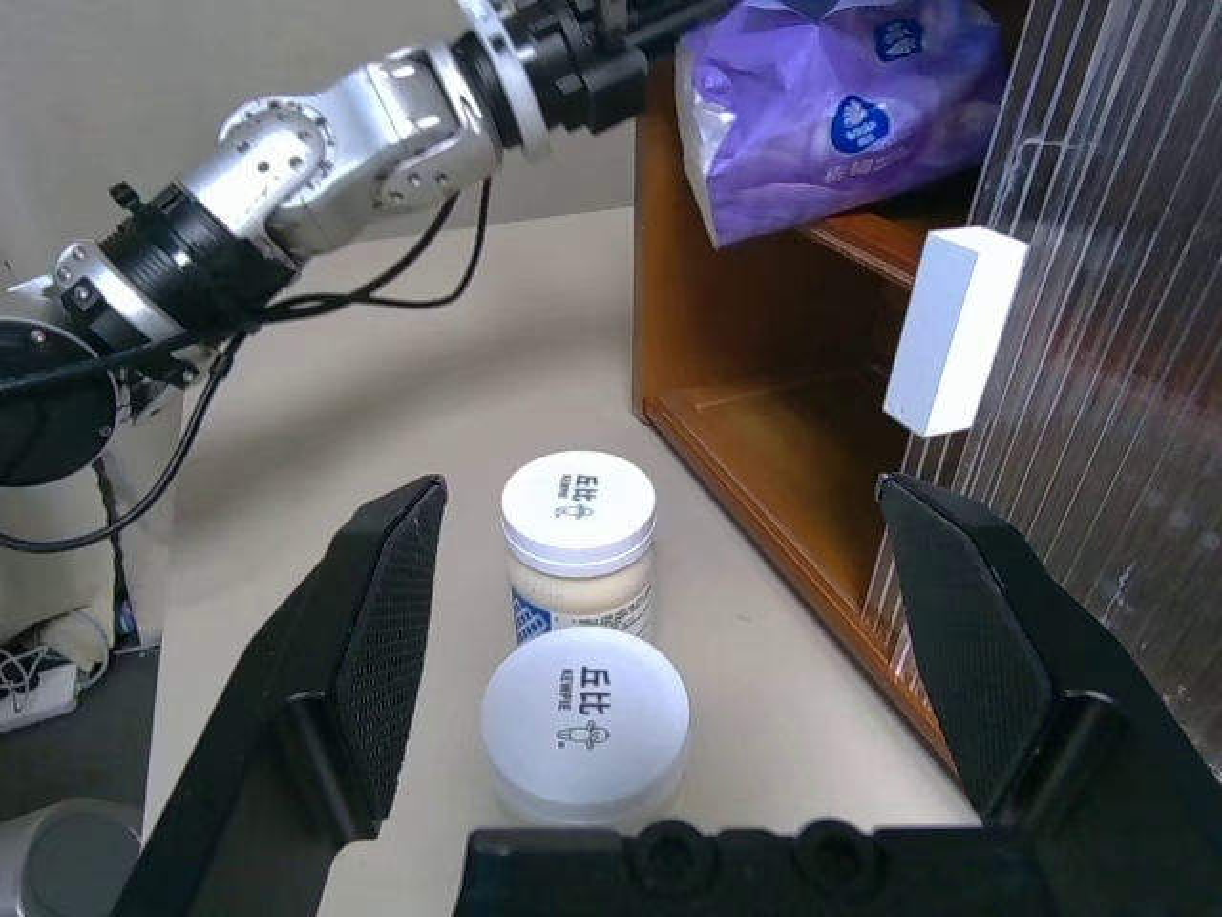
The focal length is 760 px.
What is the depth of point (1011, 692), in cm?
7.5
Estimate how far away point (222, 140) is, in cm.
28.9
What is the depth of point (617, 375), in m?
0.500
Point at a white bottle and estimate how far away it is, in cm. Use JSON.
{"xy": [579, 511], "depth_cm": 25.4}
